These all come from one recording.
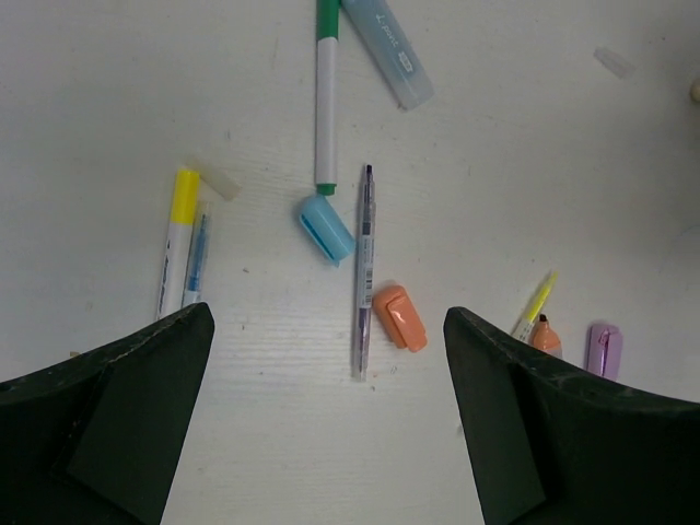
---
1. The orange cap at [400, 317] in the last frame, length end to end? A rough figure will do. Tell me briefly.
close to 0.05 meters
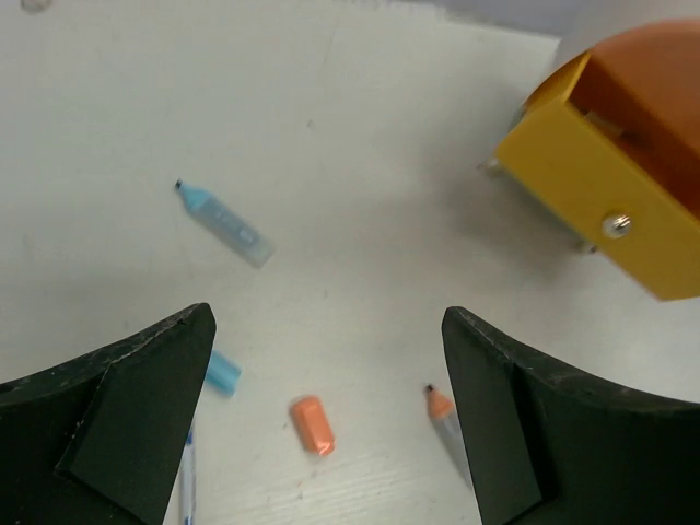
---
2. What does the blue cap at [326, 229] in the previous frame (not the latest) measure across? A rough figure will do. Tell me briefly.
Best guess: 0.02 meters.
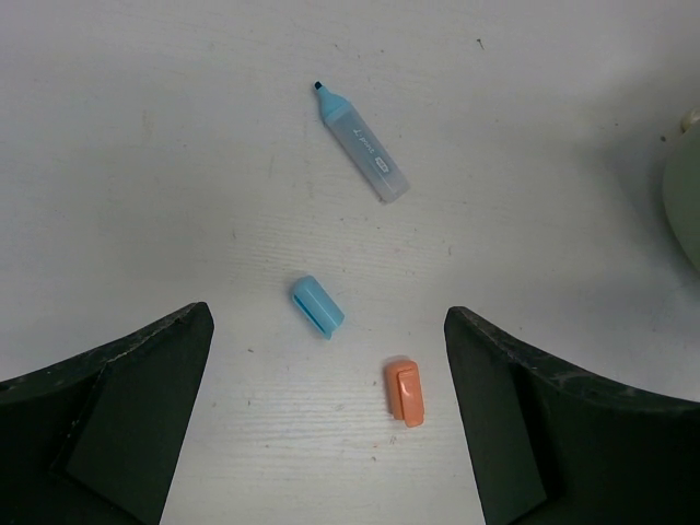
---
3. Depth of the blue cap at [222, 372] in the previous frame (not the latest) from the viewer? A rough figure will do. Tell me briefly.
It's about 0.33 meters away.
